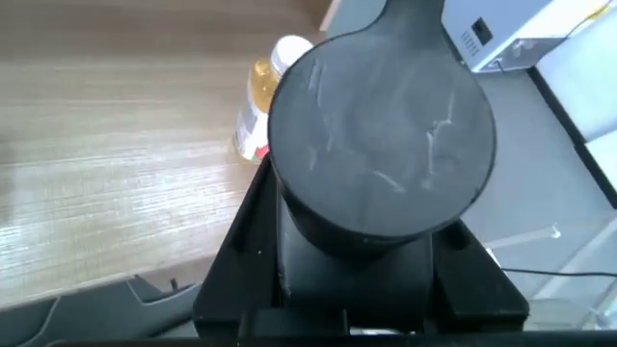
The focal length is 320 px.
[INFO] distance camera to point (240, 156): 0.43 m
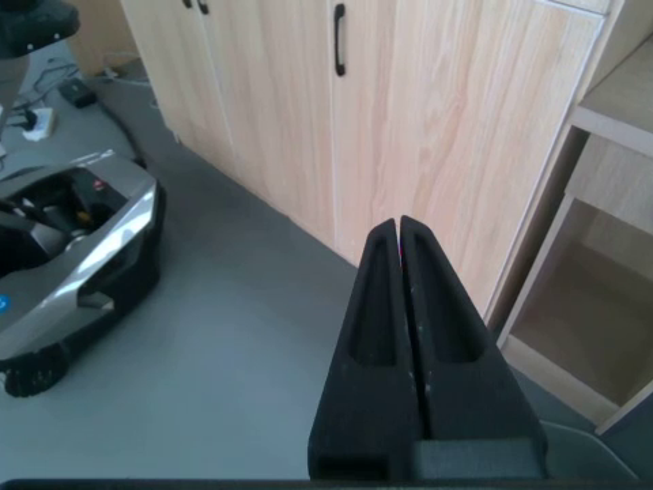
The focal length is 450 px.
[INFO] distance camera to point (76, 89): 1.50 m
